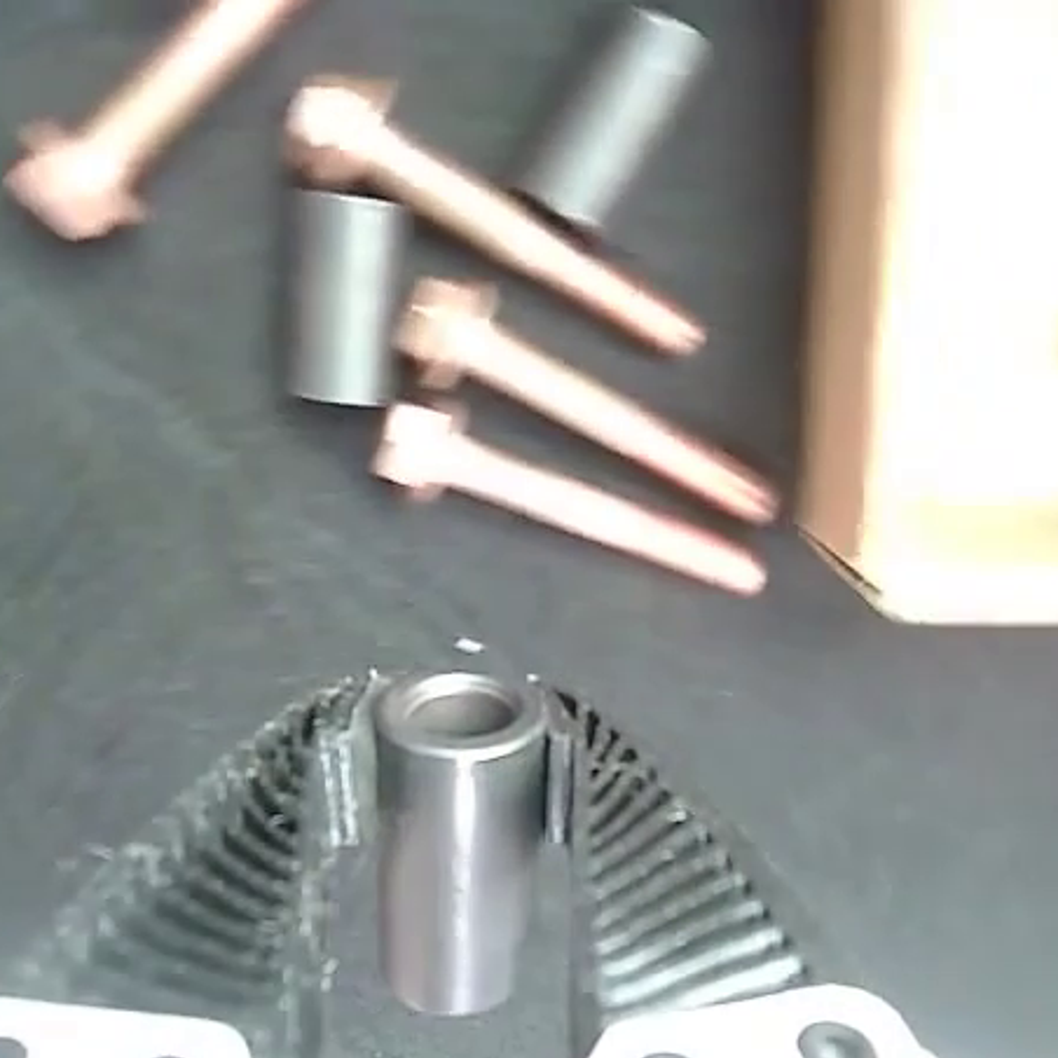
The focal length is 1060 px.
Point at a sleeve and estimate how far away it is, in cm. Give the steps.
Location: (459, 846)
Endpoints: (462, 675), (462, 1014)
Span in pixels = 1014 - 675 = 339 px
Physical span ≈ 4.1 cm
Depth = focal length * physical span / span in pixels = 1060 * 4.1 / 339 = 12.8 cm
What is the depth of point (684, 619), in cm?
22.4
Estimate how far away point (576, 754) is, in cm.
11.7
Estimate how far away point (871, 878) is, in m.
0.244
